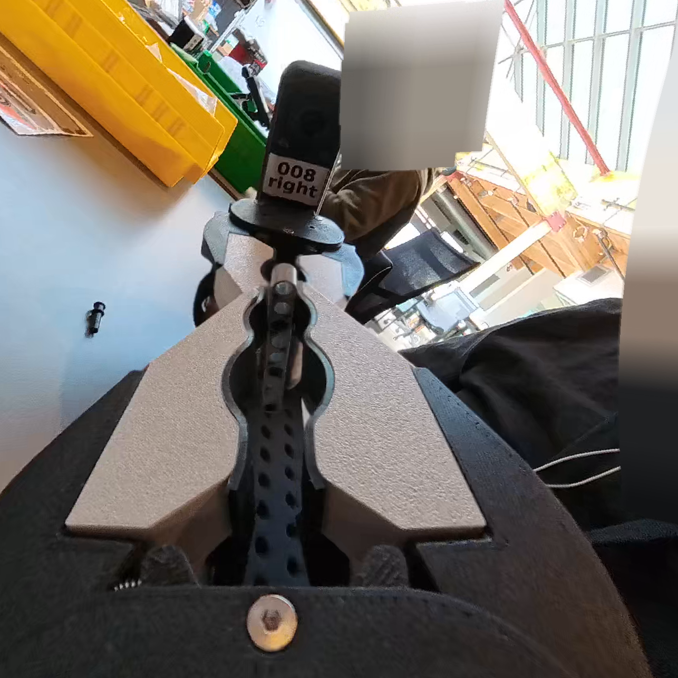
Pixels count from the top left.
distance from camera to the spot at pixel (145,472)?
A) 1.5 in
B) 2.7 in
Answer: B
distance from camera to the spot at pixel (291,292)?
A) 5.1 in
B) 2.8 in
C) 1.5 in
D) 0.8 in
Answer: A
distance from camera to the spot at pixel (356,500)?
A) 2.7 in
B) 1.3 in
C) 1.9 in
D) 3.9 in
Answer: A
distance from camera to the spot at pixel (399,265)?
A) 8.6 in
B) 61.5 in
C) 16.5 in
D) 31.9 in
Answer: B
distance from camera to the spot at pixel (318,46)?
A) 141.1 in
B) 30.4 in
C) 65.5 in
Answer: A
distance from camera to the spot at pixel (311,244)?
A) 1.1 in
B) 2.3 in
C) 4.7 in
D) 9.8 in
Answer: D
